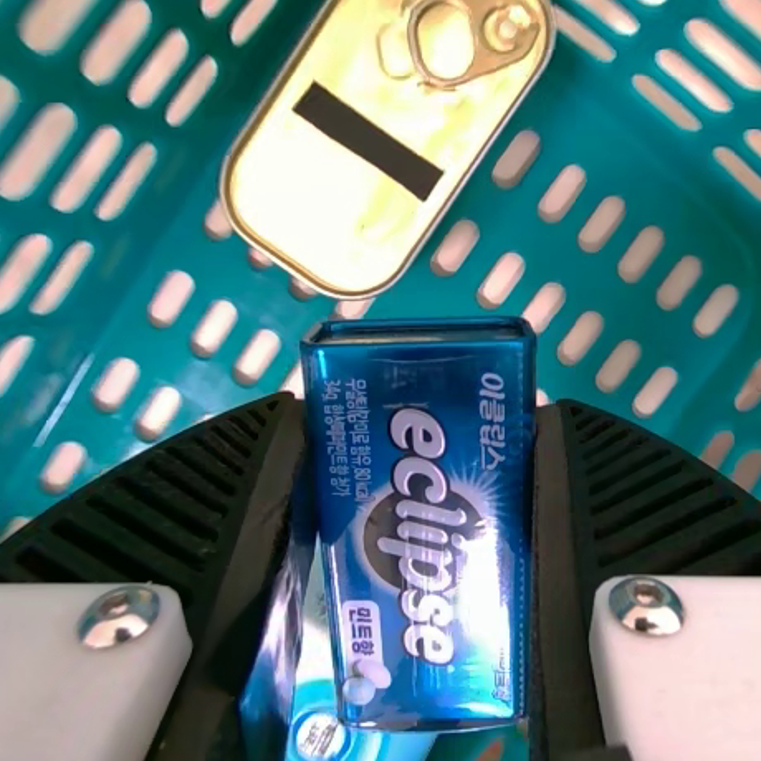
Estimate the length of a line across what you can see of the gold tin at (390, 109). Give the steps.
Actual size ≈ 5.6 cm
Endpoints: (297, 47), (475, 167)
Size in pixels = sqrt((475 - 297)^2 + (167 - 47)^2) = 215 px
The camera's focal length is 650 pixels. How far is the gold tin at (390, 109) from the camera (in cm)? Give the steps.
Distance from the camera = focal length * actual size / size in pixels = 650 * 5.6 / 215 = 16.9 cm
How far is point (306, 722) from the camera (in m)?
0.196
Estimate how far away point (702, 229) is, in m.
0.233
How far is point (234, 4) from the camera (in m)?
0.178
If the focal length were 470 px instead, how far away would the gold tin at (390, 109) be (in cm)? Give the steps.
Distance from the camera = focal length * actual size / size in pixels = 470 * 5.6 / 215 = 12.2 cm
